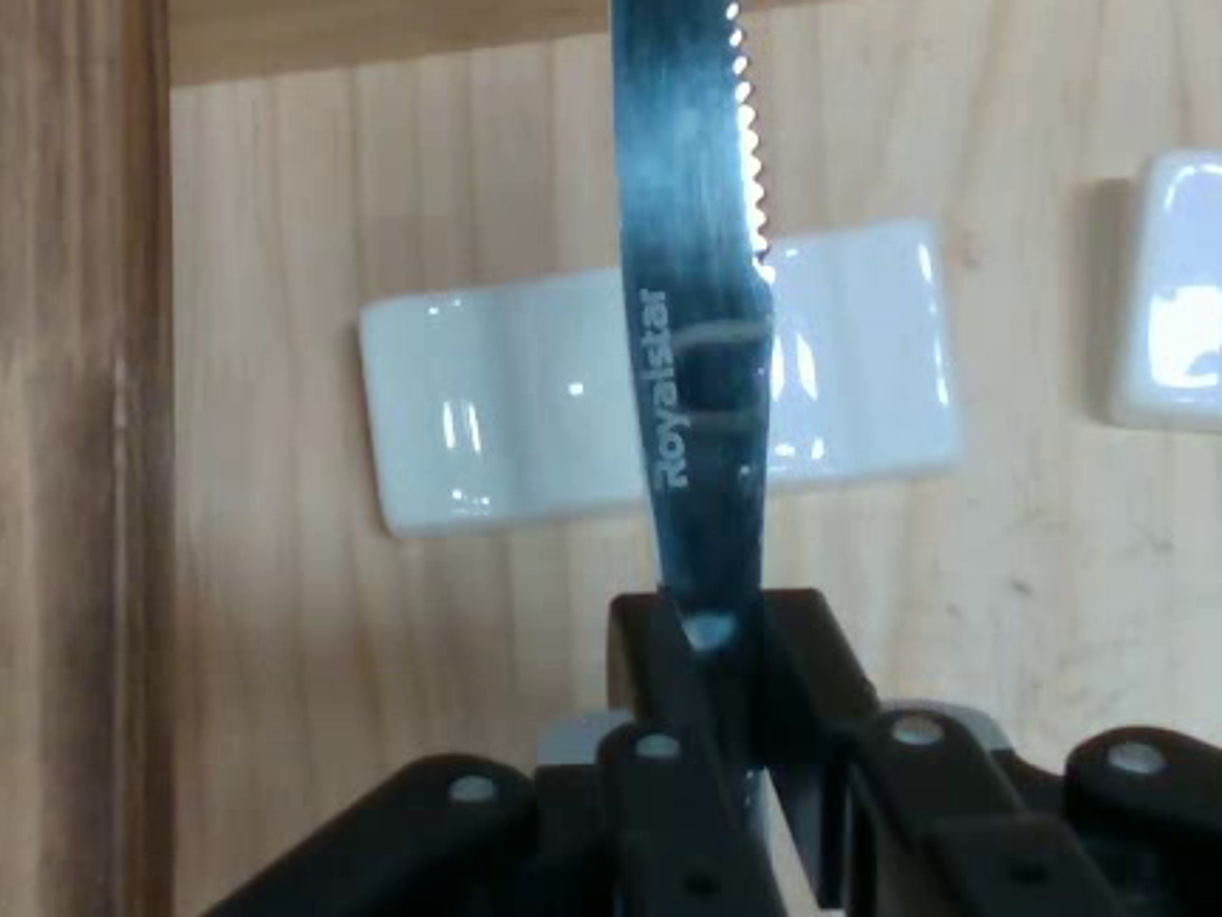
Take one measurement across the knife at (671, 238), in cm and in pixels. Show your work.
Physical size ≈ 1.5 cm
Edges: (619, 243), (763, 230)
Size in the image = √((763 - 619)² + (243 - 230)²) = 145 px
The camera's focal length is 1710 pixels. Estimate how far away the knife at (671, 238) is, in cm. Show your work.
Distance = focal length · physical size / size in the image = 1710 · 1.5 / 145 = 17.7 cm
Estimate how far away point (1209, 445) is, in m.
0.283
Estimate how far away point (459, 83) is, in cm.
32.5
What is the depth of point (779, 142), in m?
0.309
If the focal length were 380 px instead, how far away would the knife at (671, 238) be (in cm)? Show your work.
Distance = focal length · physical size / size in the image = 380 · 1.5 / 145 = 3.9 cm
